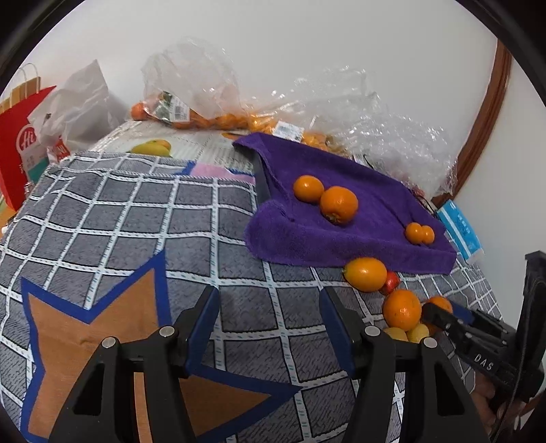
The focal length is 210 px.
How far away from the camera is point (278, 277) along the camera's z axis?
161mm

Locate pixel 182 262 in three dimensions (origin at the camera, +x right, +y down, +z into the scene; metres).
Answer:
(-0.061, 0.018, 0.139)

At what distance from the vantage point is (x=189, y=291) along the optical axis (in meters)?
0.126

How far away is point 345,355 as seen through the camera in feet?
0.229

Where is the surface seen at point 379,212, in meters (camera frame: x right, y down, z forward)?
(0.178, -0.040, 0.303)

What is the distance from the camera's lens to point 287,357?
115 millimetres

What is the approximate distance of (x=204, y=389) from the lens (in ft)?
0.283

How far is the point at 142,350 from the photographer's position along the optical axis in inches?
2.48

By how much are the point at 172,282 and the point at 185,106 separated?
287mm

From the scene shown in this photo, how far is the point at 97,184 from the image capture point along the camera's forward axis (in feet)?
0.518

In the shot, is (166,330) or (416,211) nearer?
(166,330)

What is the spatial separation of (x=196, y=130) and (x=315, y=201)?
0.244m

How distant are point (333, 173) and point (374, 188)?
0.098 meters

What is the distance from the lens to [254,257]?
16.5cm

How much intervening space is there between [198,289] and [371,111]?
0.497m

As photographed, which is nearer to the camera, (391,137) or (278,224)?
(278,224)

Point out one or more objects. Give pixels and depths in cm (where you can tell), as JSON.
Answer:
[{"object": "loose fruits", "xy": [401, 308], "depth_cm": 14.6}, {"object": "red paper bag", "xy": [20, 147]}, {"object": "yellow fruit", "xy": [152, 147], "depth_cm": 23.3}]

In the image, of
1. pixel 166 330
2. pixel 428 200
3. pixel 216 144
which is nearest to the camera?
pixel 166 330
